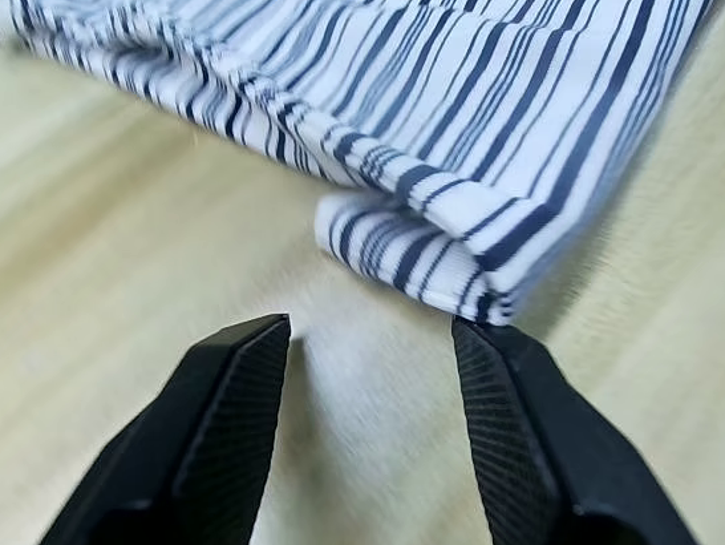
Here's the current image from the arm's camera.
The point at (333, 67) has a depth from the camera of 15 cm.
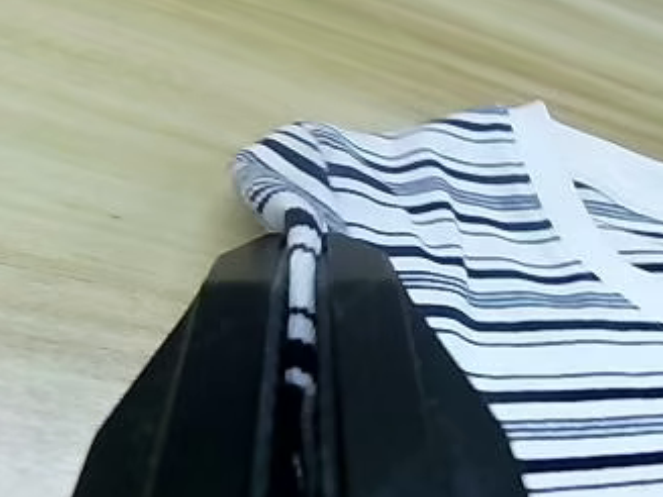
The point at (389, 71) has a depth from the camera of 22 cm.
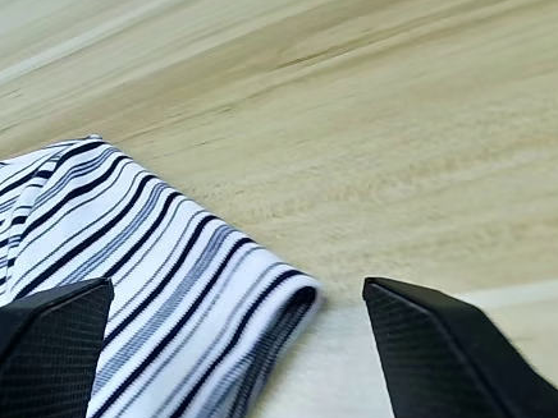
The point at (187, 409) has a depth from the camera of 8 cm.
